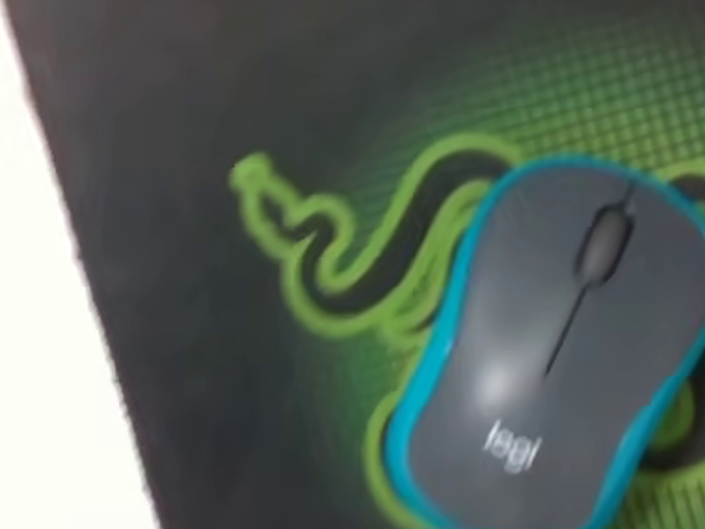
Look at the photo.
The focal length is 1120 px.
- What is the depth value of point <425, 481>? In mm, please. Roughly is fine.
= 249
- In three-dimensional space, how far apart are point <108, 475> and point <678, 108>? In mm, please. Roughly is fine.
= 167
- Compute the depth of point <108, 475> in camera coordinates. In mm, please. Roughly is fine.
= 291
- Depth of point <678, 108> from the viewer? In mm, please. Roughly is fine.
= 254
- How far does point <588, 166> lie from the point of view of this shot? In mm, please. Roughly is fine.
= 240
